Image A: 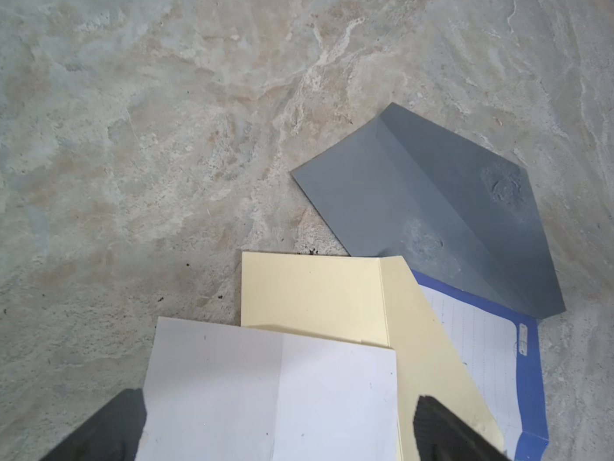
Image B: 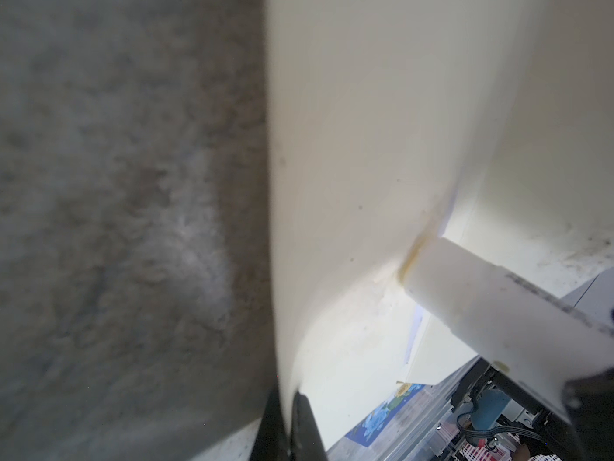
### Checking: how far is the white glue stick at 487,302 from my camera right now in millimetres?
89 mm

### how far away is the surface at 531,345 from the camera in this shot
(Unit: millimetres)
82 mm

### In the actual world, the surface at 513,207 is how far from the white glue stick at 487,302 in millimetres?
41 mm

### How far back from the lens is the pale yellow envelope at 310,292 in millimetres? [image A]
219 mm

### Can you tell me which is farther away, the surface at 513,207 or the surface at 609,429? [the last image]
the surface at 513,207

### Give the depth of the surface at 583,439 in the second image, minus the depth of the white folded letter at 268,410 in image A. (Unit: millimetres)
-115 mm

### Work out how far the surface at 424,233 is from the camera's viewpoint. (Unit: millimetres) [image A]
265 mm

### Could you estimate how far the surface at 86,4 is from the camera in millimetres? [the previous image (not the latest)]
244 mm

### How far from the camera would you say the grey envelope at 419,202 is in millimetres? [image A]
275 mm

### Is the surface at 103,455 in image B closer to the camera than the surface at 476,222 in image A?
yes

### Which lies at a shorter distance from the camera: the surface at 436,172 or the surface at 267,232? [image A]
the surface at 267,232

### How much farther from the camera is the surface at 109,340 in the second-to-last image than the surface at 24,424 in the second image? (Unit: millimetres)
130 mm

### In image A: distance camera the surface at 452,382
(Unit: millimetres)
211 mm

